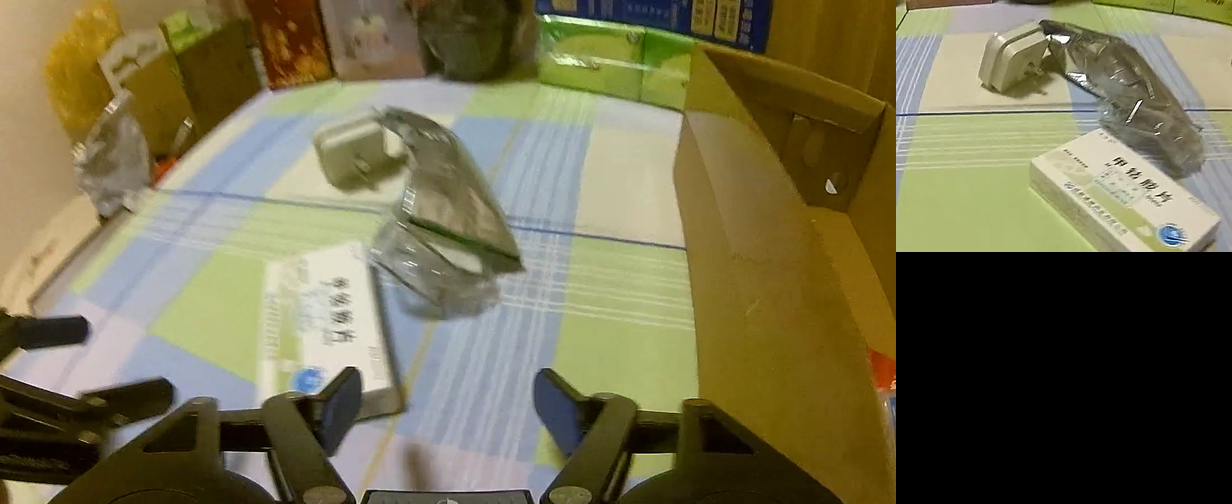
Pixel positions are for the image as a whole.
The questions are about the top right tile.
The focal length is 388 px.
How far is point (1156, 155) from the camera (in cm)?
30.0
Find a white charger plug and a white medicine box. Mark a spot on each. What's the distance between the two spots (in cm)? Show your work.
White charger plug: pixel (1015, 63), depth: about 33.4 cm
White medicine box: pixel (1124, 205), depth: about 23.1 cm
Offset across the image: about 13.6 cm
Depth offset = 33.4 - 23.1 = 10.3 cm
Distance = sqrt(offset across the image^2 + depth offset^2) = sqrt(13.6^2 + 10.3^2) = 17.1 cm
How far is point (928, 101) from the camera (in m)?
0.355
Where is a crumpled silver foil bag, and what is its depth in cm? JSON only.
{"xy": [1131, 96], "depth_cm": 28.6}
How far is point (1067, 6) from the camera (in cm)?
52.6
